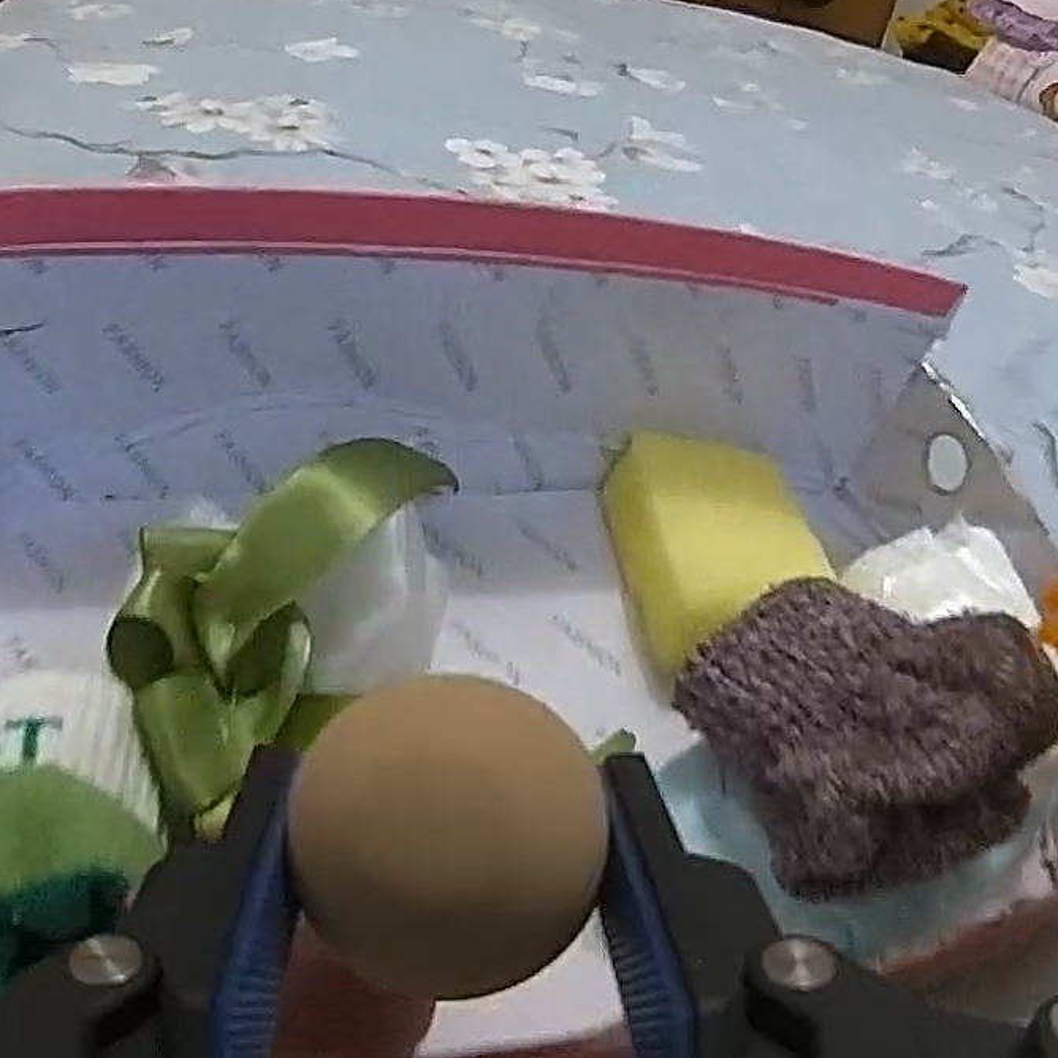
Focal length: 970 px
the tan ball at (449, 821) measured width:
0.03 m
